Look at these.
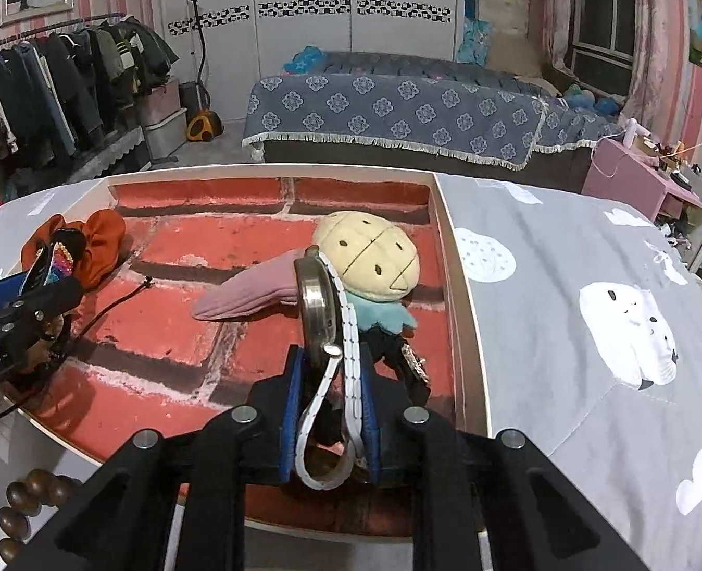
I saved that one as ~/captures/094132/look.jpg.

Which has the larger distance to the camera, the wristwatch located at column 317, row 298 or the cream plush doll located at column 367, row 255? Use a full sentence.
Comparing the wristwatch located at column 317, row 298 with the cream plush doll located at column 367, row 255, the object at greater depth is the cream plush doll.
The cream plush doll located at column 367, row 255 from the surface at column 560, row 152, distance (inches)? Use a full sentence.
The vector from the cream plush doll located at column 367, row 255 to the surface at column 560, row 152 has a length of 63.1 inches.
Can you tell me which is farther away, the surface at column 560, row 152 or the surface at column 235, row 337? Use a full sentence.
Measured from the camera, the farther of the surface at column 560, row 152 and the surface at column 235, row 337 is the surface at column 560, row 152.
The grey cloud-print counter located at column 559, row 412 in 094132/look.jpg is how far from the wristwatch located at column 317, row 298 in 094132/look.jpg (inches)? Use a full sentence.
The distance of the wristwatch located at column 317, row 298 in 094132/look.jpg from the grey cloud-print counter located at column 559, row 412 in 094132/look.jpg is about 5.3 inches.
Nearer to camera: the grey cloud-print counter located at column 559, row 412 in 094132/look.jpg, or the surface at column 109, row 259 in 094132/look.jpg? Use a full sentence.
Measured from the camera, the closer of the grey cloud-print counter located at column 559, row 412 in 094132/look.jpg and the surface at column 109, row 259 in 094132/look.jpg is the grey cloud-print counter located at column 559, row 412 in 094132/look.jpg.
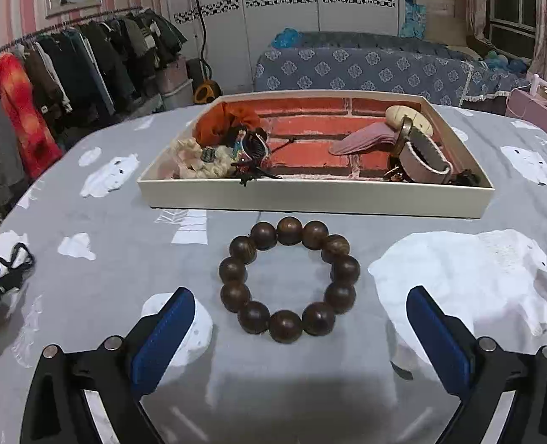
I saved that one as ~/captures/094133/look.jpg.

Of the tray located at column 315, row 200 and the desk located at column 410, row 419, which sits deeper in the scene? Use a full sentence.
From the camera's viewpoint, the farther of the tray located at column 315, row 200 and the desk located at column 410, row 419 is the tray.
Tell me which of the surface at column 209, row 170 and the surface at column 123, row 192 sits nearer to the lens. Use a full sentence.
Measured from the camera, the closer of the surface at column 209, row 170 and the surface at column 123, row 192 is the surface at column 209, row 170.
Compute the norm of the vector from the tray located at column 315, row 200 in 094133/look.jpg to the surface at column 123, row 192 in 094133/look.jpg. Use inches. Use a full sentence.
A string stretched from the tray located at column 315, row 200 in 094133/look.jpg to the surface at column 123, row 192 in 094133/look.jpg would measure 9.4 inches.
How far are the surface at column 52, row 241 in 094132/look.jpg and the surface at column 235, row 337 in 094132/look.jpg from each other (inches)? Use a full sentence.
The distance from the surface at column 52, row 241 in 094132/look.jpg to the surface at column 235, row 337 in 094132/look.jpg is 5.6 inches.
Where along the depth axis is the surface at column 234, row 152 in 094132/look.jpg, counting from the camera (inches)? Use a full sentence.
In camera coordinates, the surface at column 234, row 152 in 094132/look.jpg has a depth of 90.7 inches.
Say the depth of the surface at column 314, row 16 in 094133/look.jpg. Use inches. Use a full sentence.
The camera is separated from the surface at column 314, row 16 in 094133/look.jpg by 95.6 inches.
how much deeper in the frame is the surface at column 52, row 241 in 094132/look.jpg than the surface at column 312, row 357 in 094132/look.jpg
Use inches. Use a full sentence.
The difference in camera distance, the surface at column 52, row 241 in 094132/look.jpg minus the surface at column 312, row 357 in 094132/look.jpg, is 1.4 inches.
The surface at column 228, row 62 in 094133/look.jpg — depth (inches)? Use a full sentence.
Along the camera's viewing axis, the surface at column 228, row 62 in 094133/look.jpg is 116.6 inches out.
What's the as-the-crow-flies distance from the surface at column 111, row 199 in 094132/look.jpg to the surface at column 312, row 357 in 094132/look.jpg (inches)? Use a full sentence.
The distance of the surface at column 111, row 199 in 094132/look.jpg from the surface at column 312, row 357 in 094132/look.jpg is about 12.6 inches.
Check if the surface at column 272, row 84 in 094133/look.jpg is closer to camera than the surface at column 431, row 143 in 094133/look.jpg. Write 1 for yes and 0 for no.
0
